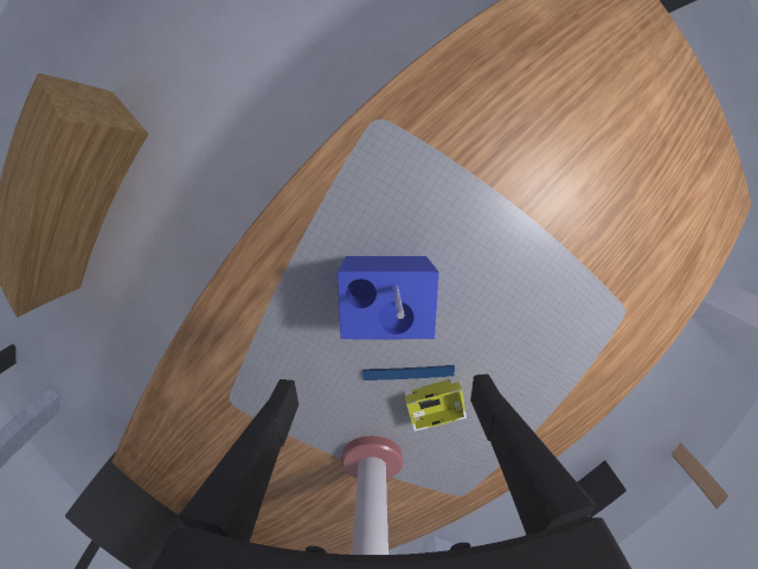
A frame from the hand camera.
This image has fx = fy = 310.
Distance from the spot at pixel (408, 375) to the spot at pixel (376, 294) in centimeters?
Around 14.0cm

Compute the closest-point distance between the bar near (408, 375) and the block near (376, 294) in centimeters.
Around 7.4cm

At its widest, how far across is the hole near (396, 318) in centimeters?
Around 3.2cm

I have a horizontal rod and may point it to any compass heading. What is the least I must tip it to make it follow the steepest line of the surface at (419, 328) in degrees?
Around 0°

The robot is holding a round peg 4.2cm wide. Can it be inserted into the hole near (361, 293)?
No

